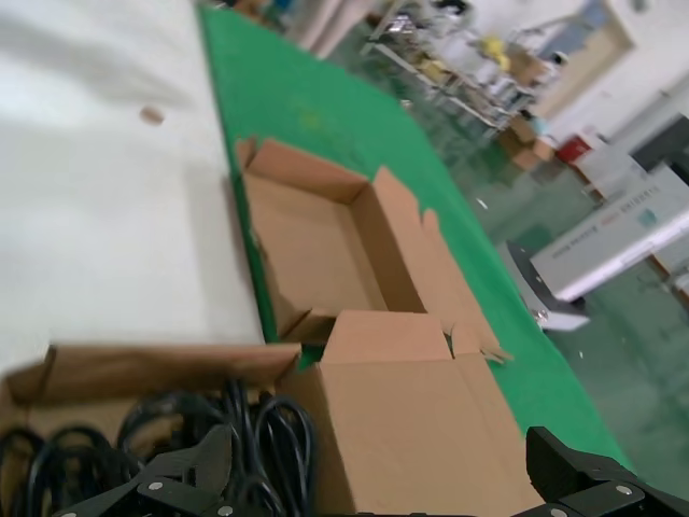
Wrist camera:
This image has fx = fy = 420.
### The empty box near column 313, row 249 vs the spot at pixel column 529, row 264: is the first one farther from the camera?
No

### quick q: the spot at pixel column 79, row 207 farther from cam than the spot at pixel column 603, row 49?
No

